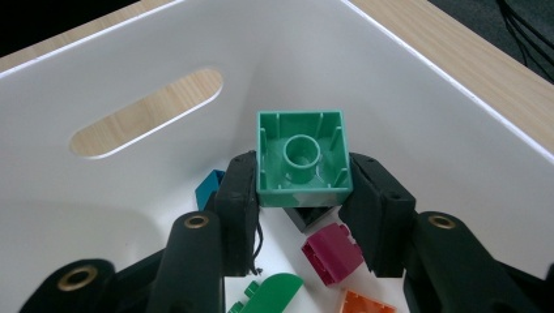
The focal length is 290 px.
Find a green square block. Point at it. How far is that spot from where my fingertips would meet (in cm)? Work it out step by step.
Where the fingertips would meet: pixel (298, 172), depth: about 11.2 cm
Green square block: pixel (302, 179), depth: about 9.7 cm
Forward = object depth - fingertip depth = 9.7 - 11.2 = -1.5 cm
Right of the fingertips: about 0.0 cm
Down from the fingertips: about 0.1 cm
Straight-line distance = sqrt(forward^2 + right^2 + down^2) = sqrt((-1.5)^2 + 0.0^2 + 0.1^2) = 1.5 cm
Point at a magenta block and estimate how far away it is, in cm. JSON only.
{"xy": [333, 254], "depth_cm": 17.8}
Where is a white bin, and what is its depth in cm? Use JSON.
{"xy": [302, 55], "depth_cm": 15.2}
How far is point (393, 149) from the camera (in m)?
0.14
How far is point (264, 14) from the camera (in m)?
0.14
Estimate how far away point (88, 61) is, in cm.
11.1
